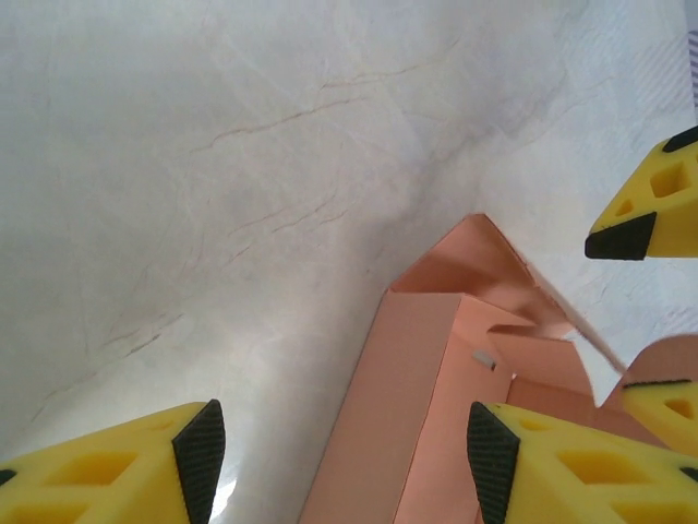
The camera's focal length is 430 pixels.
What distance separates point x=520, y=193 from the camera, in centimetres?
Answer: 23.1
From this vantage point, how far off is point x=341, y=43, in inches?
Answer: 6.1
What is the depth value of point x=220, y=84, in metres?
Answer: 0.126
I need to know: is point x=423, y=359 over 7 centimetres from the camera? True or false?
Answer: true
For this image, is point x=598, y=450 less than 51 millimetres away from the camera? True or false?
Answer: false
